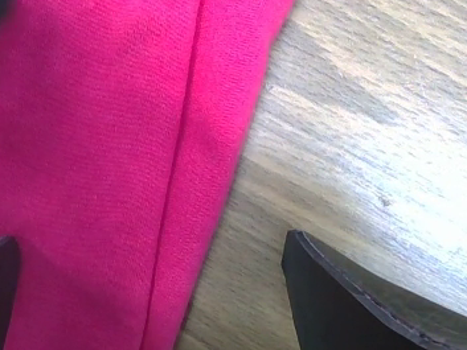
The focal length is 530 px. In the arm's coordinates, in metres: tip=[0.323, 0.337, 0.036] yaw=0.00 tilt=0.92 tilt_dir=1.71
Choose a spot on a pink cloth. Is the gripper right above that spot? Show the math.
Pink cloth: pixel (84, 136)
Where the gripper would land: (149, 246)
Gap right in the picture ~ -0.018 m
Gap up in the picture ~ 0.031 m
Picture right, in the arm's axes = (cos(yaw), sin(yaw)) = (cos(0.00), sin(0.00)) = (1.000, 0.000)
Picture up, in the arm's axes = (-sin(yaw), cos(yaw)) = (0.000, 1.000)
Move = gap right * picture right + gap up * picture up = -0.018 * (1.000, 0.000) + 0.031 * (0.000, 1.000) = (-0.018, 0.031) m
Goal = tip + move = (0.323, 0.337) + (-0.018, 0.031) = (0.305, 0.368) m
Distance to move = sqrt((-0.018)**2 + 0.031**2) = 0.036 m
Lined up (within 0.02 m)? 0.036 >= 0.02, so no
